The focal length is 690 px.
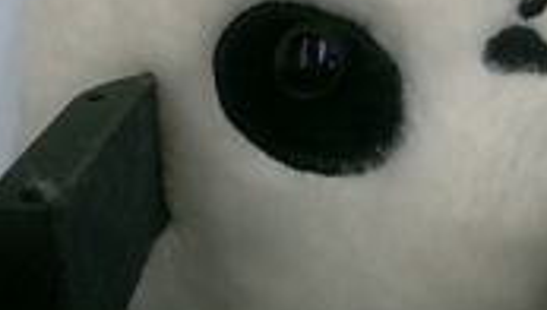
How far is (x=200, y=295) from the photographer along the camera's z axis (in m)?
0.109

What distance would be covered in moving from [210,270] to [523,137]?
1.93 inches

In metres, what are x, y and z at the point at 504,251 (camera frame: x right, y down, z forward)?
(0.030, 0.012, 0.089)

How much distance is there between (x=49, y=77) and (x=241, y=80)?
0.034m

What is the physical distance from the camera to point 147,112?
0.093 metres

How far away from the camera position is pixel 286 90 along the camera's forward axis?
0.305ft

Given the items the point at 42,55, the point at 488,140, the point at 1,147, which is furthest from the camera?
the point at 1,147

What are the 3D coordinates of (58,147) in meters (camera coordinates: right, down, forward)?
(-0.023, -0.001, 0.077)

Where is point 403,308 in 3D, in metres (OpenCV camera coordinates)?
(0.018, 0.020, 0.095)

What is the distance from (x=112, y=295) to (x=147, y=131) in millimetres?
22

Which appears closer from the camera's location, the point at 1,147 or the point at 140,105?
the point at 140,105

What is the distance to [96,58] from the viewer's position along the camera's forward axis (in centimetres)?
10.2

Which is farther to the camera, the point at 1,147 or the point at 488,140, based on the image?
the point at 1,147

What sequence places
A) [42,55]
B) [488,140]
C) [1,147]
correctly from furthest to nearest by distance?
[1,147], [42,55], [488,140]

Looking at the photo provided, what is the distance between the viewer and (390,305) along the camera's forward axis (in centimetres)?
9.5

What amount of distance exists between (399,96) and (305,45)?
0.014 meters

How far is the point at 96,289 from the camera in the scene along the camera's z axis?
0.254 ft

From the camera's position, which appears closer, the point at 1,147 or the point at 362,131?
the point at 362,131

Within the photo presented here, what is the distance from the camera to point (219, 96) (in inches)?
3.74

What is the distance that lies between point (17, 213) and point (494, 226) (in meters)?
0.056

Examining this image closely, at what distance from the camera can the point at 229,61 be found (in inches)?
3.67

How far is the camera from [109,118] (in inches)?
3.28
